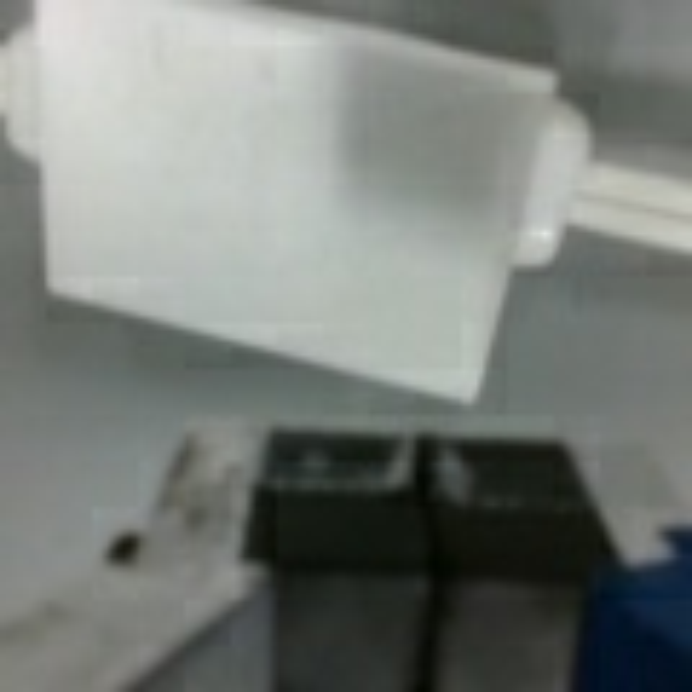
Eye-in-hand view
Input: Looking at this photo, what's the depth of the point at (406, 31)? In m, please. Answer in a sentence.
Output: The estimated depth of the point at (406, 31) from the camera is 0.094m.
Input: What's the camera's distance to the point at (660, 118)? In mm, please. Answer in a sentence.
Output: The point at (660, 118) lies at roughly 100mm from the camera.
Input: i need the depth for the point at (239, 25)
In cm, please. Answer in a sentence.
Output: From the viewpoint of this photo, the point at (239, 25) is 7.2cm away.
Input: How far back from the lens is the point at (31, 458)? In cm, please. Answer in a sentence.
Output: Relative to the camera, the point at (31, 458) sits at a depth of 12.5cm.
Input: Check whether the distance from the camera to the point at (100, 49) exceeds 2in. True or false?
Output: True
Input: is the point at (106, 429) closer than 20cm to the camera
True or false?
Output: True
